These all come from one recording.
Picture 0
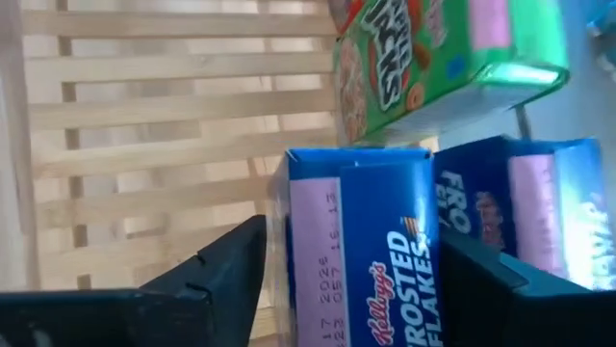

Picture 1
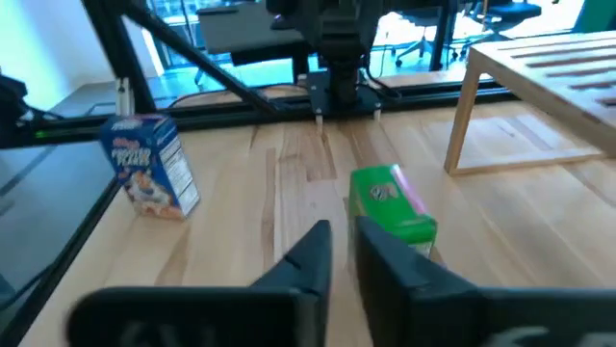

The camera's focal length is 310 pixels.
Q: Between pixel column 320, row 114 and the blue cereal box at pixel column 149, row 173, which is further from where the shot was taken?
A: pixel column 320, row 114
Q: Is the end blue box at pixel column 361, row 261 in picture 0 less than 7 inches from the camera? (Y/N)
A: Y
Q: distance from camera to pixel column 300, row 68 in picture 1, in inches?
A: 35.5
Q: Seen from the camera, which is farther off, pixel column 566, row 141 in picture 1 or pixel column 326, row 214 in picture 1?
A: pixel column 566, row 141 in picture 1
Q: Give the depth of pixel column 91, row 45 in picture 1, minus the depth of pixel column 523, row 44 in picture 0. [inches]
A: 110.6
